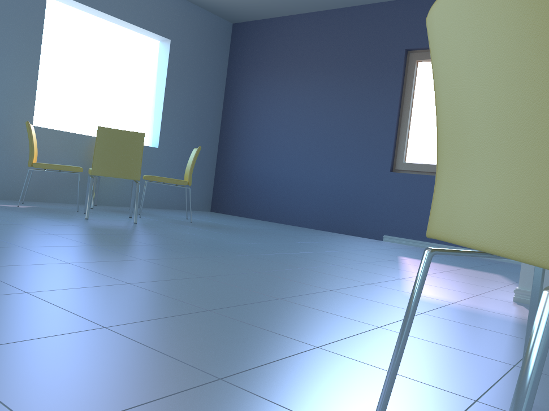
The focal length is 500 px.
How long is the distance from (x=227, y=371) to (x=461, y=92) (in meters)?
0.69

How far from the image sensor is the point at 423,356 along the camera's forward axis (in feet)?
4.24

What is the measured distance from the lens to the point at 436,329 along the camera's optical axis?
5.24 feet

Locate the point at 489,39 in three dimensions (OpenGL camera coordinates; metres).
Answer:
(0.27, 0.21, -0.62)

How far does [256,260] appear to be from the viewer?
8.73 feet

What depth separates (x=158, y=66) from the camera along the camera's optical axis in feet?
19.5

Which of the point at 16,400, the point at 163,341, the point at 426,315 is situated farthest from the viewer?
the point at 426,315

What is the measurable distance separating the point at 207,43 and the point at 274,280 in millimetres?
4848

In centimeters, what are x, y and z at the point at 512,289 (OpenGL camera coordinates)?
(129, -46, -271)

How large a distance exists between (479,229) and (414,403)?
491mm

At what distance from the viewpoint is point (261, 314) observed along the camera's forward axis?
5.02 feet

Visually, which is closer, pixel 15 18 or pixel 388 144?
pixel 15 18

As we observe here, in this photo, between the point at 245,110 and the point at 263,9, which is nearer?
the point at 263,9

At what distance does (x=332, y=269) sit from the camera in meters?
2.69

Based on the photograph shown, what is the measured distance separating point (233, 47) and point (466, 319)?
217 inches

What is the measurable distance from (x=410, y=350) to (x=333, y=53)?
477 centimetres

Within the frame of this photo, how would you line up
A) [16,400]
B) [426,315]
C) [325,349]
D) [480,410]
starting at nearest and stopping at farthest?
[16,400], [480,410], [325,349], [426,315]

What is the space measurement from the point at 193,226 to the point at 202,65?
280 centimetres

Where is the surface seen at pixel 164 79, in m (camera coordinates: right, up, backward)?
(-1.28, 1.48, -5.85)

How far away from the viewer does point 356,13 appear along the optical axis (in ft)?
17.9

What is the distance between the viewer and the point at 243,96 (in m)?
6.40

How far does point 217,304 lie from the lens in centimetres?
159

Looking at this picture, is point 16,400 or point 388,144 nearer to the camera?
point 16,400
